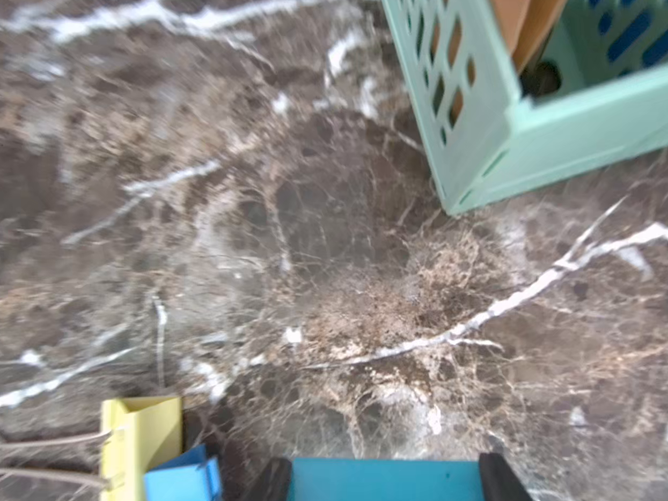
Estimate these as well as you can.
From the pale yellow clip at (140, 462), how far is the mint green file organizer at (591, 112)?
Approx. 7.8 inches
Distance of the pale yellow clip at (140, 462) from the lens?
Approx. 6.1 inches
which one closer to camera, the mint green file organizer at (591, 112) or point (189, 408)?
The mint green file organizer at (591, 112)
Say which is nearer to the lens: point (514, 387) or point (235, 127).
Point (514, 387)
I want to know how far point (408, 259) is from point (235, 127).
Approx. 4.1 inches
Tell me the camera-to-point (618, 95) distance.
Approx. 3.2 inches
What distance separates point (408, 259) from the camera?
Approx. 6.7 inches
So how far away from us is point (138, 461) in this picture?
Approx. 6.1 inches
